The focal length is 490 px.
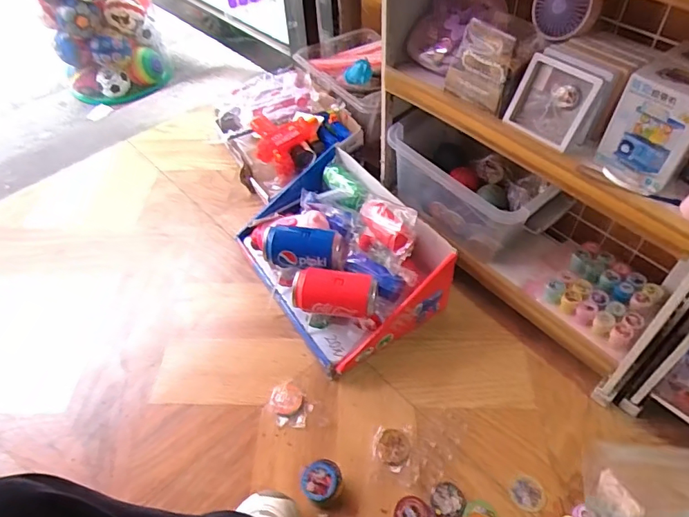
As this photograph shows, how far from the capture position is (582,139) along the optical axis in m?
0.571

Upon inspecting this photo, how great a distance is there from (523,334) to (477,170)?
27.9 cm

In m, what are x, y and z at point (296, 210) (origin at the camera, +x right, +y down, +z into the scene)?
(-0.089, -0.089, 0.904)

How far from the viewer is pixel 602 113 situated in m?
0.561

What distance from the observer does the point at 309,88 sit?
1.001 meters

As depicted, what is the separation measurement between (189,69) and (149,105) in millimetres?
254

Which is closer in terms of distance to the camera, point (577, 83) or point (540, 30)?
point (577, 83)

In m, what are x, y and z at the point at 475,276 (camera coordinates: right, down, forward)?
(0.211, 0.028, 0.789)

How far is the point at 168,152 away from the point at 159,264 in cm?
27.0

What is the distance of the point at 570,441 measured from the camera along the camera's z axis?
0.680 m

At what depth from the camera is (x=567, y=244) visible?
807 mm

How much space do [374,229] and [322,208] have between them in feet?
0.351

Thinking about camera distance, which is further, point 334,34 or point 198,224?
point 334,34

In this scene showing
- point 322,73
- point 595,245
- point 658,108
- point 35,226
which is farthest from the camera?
point 322,73

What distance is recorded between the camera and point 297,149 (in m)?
0.928

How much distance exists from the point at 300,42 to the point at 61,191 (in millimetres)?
573

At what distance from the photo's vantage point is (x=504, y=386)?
2.446 ft

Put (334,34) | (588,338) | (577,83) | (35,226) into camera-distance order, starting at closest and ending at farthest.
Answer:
(577,83) → (588,338) → (35,226) → (334,34)

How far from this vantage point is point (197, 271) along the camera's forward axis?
0.891 m

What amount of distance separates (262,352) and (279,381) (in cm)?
6.0

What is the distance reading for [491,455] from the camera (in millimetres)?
678

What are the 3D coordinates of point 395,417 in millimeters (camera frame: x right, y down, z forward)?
(75, 233, 720)
